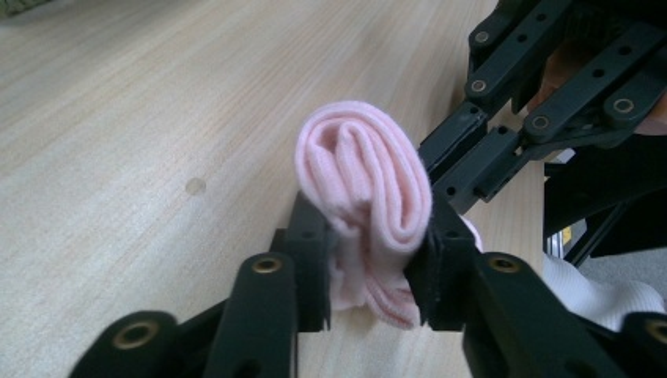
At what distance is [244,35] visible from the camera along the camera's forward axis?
14.9 cm

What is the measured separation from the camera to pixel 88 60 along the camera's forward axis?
11.3cm

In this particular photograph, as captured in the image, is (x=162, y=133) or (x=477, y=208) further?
(x=477, y=208)

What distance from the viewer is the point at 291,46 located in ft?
0.524

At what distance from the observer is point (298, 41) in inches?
6.42

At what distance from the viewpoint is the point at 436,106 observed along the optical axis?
191 mm

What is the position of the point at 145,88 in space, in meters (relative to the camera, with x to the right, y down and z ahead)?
(-0.065, -0.035, 0.117)

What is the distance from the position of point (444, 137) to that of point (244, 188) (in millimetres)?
73

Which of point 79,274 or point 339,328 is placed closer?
point 79,274

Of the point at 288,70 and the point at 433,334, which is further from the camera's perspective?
the point at 288,70

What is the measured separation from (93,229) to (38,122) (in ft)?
0.120

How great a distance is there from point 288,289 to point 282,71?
0.113m

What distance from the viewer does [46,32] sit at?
110 millimetres

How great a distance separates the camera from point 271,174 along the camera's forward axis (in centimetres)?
12.4

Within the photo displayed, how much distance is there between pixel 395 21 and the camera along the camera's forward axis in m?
0.212

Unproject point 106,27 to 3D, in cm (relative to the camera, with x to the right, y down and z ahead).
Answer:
(-8.2, -5.8, 12.1)
